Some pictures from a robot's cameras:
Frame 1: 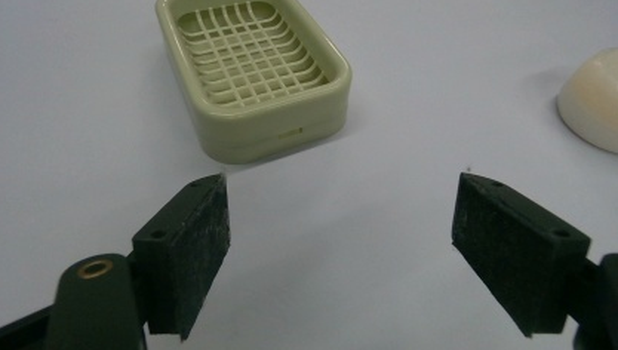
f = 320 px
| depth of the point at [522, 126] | 20.3 cm |
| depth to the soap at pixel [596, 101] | 18.4 cm |
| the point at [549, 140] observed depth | 19.9 cm |
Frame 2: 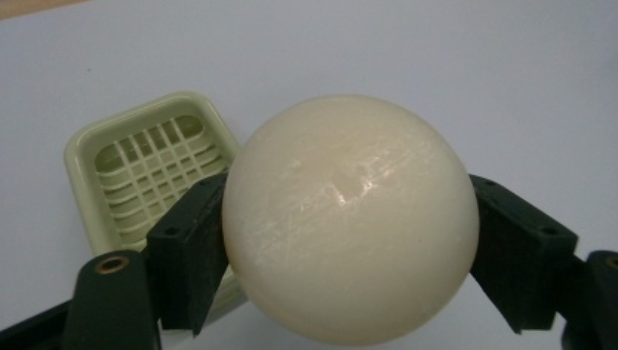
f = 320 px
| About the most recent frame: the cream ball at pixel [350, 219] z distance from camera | 6.9 cm |
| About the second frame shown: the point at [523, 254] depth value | 7.1 cm |
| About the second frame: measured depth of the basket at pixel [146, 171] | 19.0 cm |
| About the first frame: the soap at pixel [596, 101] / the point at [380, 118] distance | 12.3 cm |
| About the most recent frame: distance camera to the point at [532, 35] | 30.5 cm |
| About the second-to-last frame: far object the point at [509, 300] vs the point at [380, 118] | The point at [380, 118] |
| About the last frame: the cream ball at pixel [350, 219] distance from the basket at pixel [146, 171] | 16.1 cm |
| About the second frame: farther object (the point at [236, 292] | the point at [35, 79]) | The point at [35, 79] |
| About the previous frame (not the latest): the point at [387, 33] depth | 24.9 cm |
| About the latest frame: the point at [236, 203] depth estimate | 7.8 cm |
